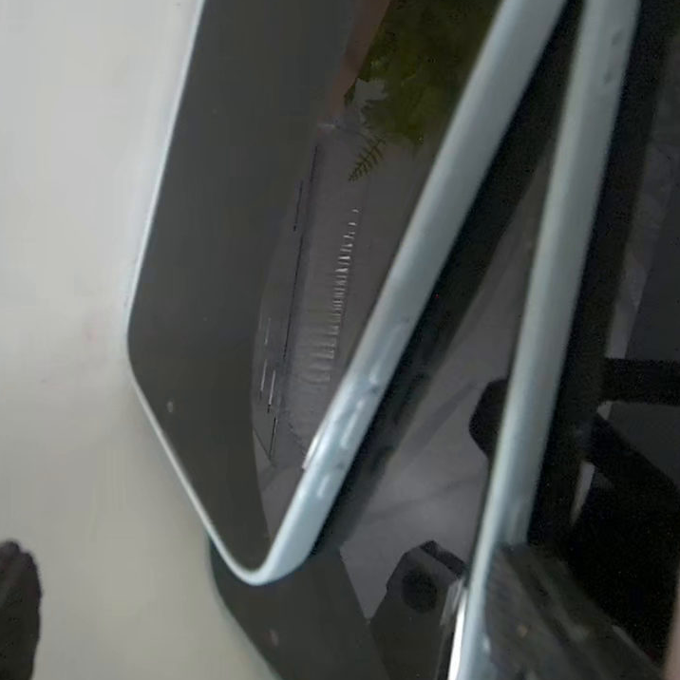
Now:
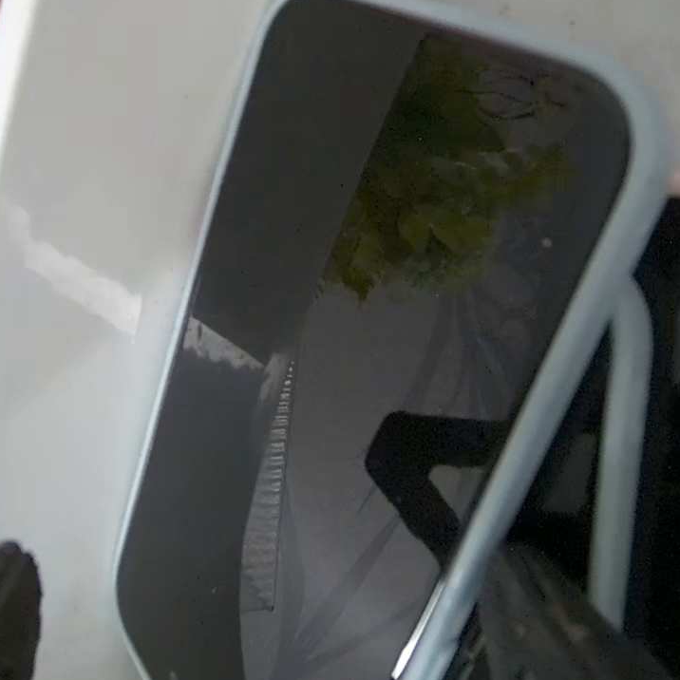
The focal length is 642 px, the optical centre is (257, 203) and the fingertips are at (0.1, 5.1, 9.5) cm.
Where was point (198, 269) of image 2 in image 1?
[196, 36]
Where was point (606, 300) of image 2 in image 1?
out of view
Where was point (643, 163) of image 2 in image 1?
out of view
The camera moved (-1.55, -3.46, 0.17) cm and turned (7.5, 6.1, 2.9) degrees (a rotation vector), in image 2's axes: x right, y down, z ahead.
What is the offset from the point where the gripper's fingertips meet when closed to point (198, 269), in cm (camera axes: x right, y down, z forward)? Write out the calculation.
Same point in image 1: (196, 36)
Lens distortion: small, but non-square pixels can throw off triangulation
Depth by eye ≈ 13.7 cm
Right of the camera = (x - centre x) * depth / focal length = (198 - 257) * 13.7 / 642 = -1.3 cm
Down from the camera = (y - centre y) * depth / focal length = (269 - 203) * 13.7 / 642 = 1.4 cm
From the fingertips = (right, down, depth) - fingertips = (-1.3, 1.4, 13.7) - (0.1, 5.1, 9.5) = (-1.4, -3.7, 4.2) cm
If I closed now, would that point be between the fingertips? no
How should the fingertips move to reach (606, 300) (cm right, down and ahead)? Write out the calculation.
Same point in image 1: out of view, so can't triangulate
Depth by eye ≈ 8.1 cm
Right of the camera = (x - centre x) * depth / focal length = (606 - 257) * 8.1 / 642 = 4.4 cm
Down from the camera = (y - centre y) * depth / focal length = (300 - 203) * 8.1 / 642 = 1.2 cm
From the fingertips = (right, down, depth) - fingertips = (4.4, 1.2, 8.1) - (0.1, 5.1, 9.5) = (4.3, -3.9, -1.4) cm
If I closed now, would that point be between the fingertips? no
